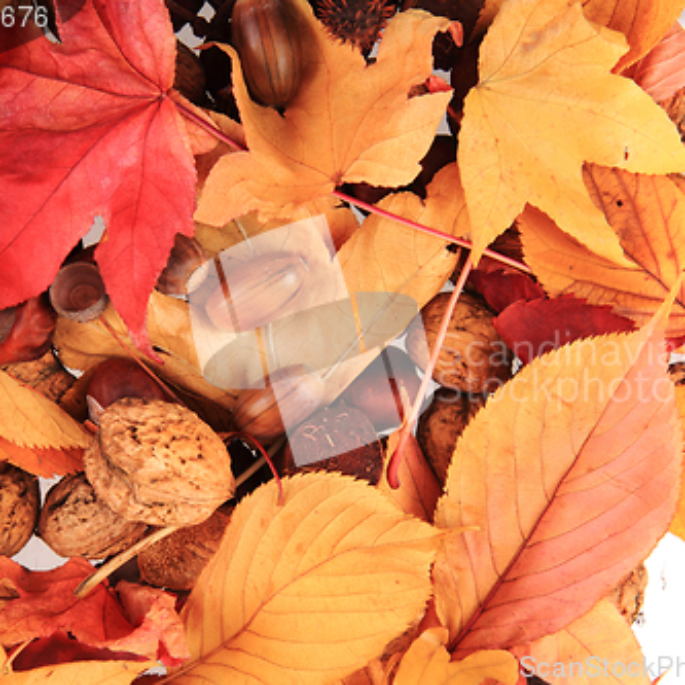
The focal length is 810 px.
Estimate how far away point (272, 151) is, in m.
0.194
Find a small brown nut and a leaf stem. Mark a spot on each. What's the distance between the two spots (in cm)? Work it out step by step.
Small brown nut: at (159, 463), depth ≈ 20.6 cm
Leaf stem: at (424, 385), depth ≈ 20.2 cm
Difference across the image ≈ 7.0 cm
Depth difference = 20.6 − 20.2 = 0.4 cm
Straight-line distance = √(difference across the image² + depth difference²) = √(7.0² + 0.4²) = 7.0 cm
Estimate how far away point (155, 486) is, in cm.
20.7
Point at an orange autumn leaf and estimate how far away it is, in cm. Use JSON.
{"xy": [558, 490], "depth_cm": 19.2}
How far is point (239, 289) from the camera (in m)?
0.220
